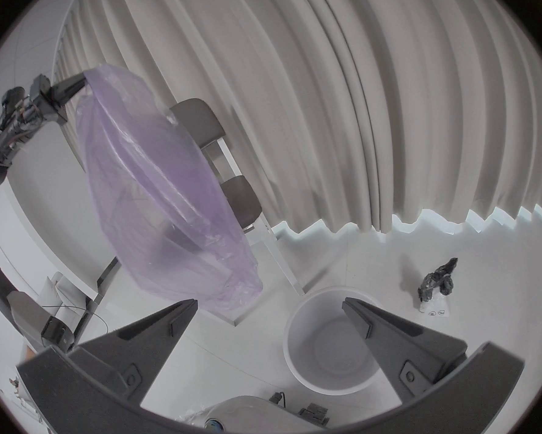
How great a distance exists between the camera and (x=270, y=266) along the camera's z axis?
78.2 centimetres

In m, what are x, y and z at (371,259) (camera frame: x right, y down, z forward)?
(0.419, 0.172, 0.578)

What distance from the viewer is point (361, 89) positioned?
1.094 ft

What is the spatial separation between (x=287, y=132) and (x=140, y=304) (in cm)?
154.1

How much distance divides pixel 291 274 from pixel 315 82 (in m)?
0.652

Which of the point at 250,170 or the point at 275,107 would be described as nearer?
the point at 275,107

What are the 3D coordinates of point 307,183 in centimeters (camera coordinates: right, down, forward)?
(17.1, -15.8, 72.8)

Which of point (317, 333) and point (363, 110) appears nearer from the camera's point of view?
point (363, 110)

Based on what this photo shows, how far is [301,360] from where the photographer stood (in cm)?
29.6

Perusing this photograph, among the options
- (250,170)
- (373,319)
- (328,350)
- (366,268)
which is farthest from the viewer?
(250,170)

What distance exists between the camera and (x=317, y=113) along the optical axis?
0.479 m

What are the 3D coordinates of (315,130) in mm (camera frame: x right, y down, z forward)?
(154, -297, 499)

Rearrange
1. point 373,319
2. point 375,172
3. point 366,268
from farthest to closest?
1. point 366,268
2. point 375,172
3. point 373,319

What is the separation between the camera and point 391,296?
1.415 feet

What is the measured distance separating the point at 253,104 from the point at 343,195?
51.9 cm

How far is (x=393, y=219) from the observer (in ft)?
2.164

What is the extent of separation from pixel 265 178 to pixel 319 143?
1.160 feet

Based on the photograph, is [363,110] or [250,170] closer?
[363,110]

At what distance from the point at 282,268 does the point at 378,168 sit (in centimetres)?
46.3

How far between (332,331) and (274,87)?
86.8 cm

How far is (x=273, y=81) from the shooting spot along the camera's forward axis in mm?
464

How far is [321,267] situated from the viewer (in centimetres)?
65.6

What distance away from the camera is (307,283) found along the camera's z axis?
62.4cm
